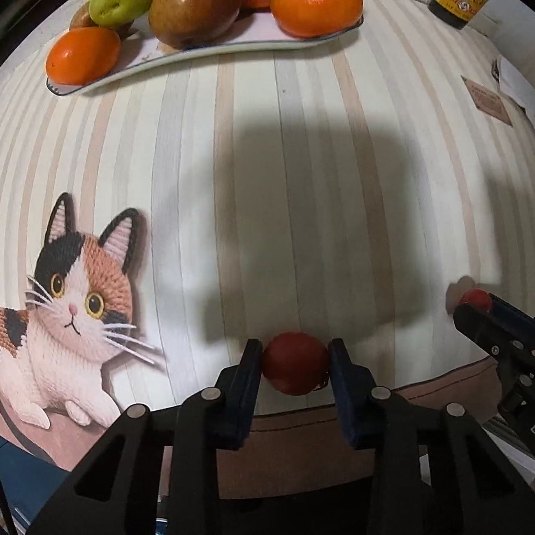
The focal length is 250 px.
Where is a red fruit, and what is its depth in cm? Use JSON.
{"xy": [295, 362], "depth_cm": 10.7}
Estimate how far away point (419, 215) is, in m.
0.14
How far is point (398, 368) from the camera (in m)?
0.14
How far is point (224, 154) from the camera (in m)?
0.13
